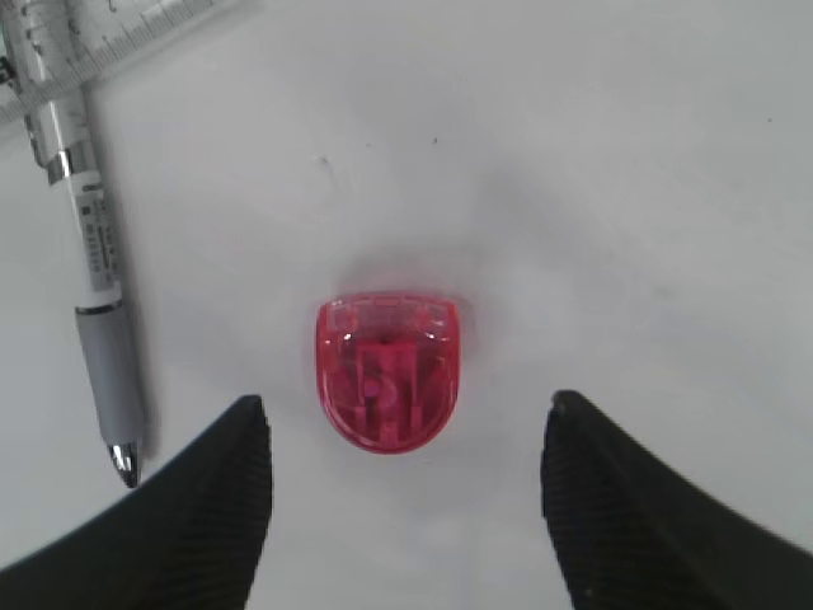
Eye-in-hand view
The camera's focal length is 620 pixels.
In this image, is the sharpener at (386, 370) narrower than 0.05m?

Yep

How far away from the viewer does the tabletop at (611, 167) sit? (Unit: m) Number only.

0.16

